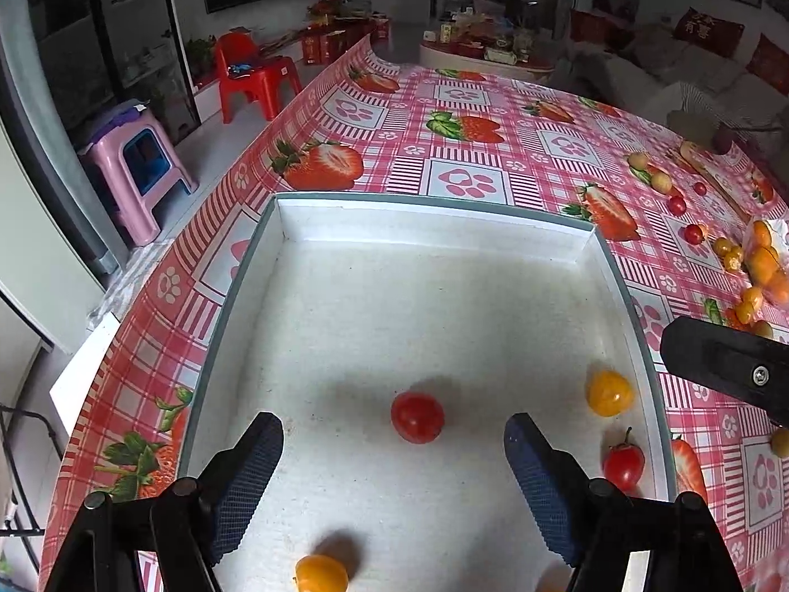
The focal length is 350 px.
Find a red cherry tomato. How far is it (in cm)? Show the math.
Pixel: (418, 418)
Opposite edges: (391, 418), (444, 418)
Apparent size = 444 − 391 = 53 px
True size ≈ 2.3 cm
Distance from the camera = focal length × true size ÷ apparent size = 350 × 2.3 ÷ 53 = 15.2 cm
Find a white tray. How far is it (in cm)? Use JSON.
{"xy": [356, 299], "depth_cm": 19.0}
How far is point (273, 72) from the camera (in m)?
1.370
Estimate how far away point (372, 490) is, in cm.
13.5
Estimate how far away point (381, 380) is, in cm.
16.4
